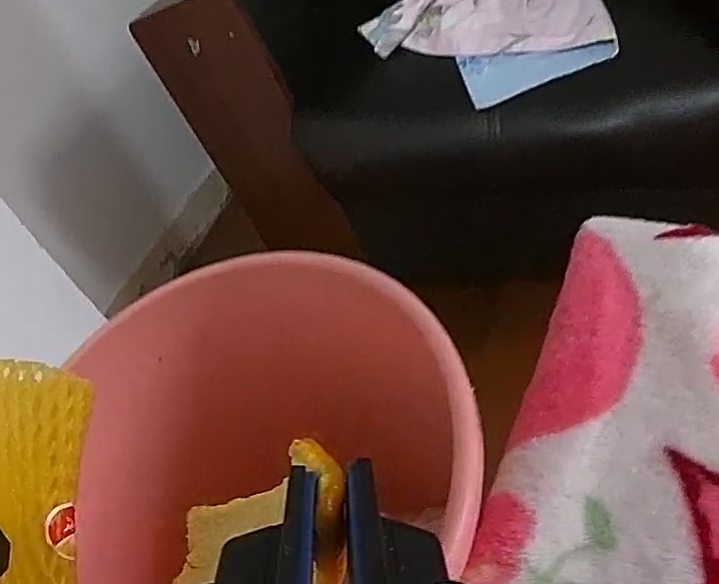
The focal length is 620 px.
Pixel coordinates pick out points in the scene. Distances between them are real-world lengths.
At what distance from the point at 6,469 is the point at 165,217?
1.177 meters

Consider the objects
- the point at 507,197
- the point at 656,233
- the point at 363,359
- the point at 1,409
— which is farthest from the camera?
the point at 507,197

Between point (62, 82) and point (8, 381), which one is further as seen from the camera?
point (62, 82)

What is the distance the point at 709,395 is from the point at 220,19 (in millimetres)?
697

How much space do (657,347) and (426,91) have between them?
1.815 ft

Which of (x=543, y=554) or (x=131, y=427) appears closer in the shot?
(x=543, y=554)

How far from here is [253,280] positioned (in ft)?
0.929

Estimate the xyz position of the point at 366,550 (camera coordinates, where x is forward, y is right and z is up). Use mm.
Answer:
(90, 1, -40)

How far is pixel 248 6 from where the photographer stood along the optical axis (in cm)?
69.7

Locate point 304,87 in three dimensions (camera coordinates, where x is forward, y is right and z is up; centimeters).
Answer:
(79.0, -7.0, 27.3)

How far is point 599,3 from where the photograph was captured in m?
0.634

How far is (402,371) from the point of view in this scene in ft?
0.791

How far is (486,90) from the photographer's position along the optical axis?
25.70 inches

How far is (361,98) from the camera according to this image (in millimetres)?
741

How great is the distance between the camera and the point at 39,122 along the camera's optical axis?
3.258ft

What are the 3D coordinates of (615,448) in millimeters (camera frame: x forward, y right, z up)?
(188, 86, -51)

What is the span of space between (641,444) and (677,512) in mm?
27

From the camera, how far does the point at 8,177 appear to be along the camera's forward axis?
0.955m

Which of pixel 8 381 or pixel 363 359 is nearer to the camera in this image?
pixel 8 381

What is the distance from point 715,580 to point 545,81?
22.73 inches

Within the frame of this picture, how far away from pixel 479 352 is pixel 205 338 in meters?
0.582

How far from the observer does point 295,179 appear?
2.870 feet

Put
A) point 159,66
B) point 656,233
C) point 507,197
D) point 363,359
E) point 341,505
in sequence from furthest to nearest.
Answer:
point 159,66, point 507,197, point 363,359, point 656,233, point 341,505
